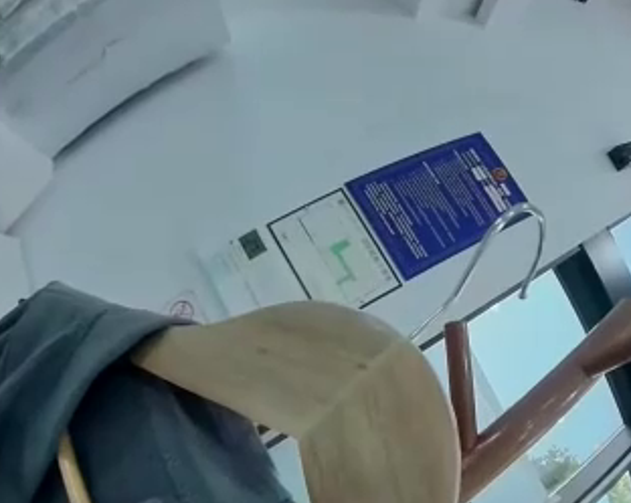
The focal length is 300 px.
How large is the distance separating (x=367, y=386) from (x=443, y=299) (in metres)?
0.684

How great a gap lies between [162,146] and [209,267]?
429 millimetres

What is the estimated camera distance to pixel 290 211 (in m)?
0.794

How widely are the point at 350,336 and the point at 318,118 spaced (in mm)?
912

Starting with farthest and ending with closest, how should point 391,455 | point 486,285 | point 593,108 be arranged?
point 593,108
point 486,285
point 391,455

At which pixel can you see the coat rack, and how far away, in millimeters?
(595, 366), 146 millimeters

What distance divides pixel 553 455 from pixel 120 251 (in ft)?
5.618

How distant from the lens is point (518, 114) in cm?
88.5

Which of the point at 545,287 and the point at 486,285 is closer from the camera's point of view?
the point at 486,285

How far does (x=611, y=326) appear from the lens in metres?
0.162

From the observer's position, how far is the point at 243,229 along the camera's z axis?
790 millimetres

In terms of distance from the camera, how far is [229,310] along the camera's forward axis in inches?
28.37

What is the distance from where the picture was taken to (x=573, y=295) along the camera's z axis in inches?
40.30

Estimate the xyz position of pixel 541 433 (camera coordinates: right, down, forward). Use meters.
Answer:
(0.150, 0.114, 0.142)

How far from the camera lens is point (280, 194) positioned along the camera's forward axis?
81.5 cm

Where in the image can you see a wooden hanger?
(350, 417)

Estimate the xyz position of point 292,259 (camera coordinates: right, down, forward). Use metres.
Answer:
(-0.055, 0.018, 0.747)

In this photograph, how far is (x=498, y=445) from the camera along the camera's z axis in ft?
0.475

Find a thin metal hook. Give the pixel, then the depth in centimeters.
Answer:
(541, 221), 73.3 centimeters

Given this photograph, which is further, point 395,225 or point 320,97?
point 320,97
